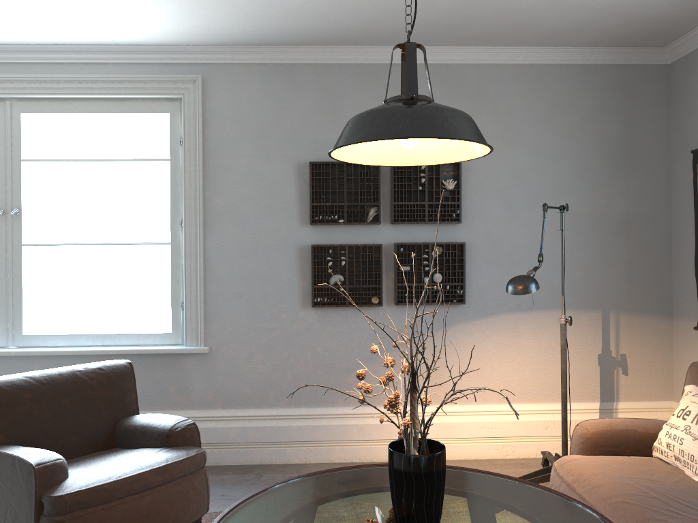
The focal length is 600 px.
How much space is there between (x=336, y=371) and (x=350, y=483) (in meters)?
1.73

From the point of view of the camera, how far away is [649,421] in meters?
2.93

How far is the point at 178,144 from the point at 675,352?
362 centimetres

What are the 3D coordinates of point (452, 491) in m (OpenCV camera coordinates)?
(0.38, 0.86, 2.21)

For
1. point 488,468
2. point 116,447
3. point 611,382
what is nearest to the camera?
point 116,447

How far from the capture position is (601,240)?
4.10 metres

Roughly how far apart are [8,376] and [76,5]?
199 cm

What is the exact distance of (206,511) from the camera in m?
2.85

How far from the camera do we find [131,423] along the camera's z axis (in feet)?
10.2

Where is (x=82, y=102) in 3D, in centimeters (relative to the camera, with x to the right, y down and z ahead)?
(-177, -103, 400)

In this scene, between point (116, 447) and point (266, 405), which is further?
point (266, 405)

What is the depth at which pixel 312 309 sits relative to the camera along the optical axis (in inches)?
158

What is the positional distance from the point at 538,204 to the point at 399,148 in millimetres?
2295

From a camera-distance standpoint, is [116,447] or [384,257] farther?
[384,257]

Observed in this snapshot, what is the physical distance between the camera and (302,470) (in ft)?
12.6

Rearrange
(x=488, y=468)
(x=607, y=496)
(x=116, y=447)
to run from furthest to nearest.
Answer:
(x=488, y=468), (x=116, y=447), (x=607, y=496)

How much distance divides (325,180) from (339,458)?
72.5 inches

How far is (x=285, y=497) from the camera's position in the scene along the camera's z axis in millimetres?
2170

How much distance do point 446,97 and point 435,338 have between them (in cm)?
162

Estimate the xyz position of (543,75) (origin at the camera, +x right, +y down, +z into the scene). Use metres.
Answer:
(1.32, -1.23, 4.09)

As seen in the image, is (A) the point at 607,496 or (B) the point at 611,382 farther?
(B) the point at 611,382

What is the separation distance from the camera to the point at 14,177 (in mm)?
3986

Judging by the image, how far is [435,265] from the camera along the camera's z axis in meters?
4.04
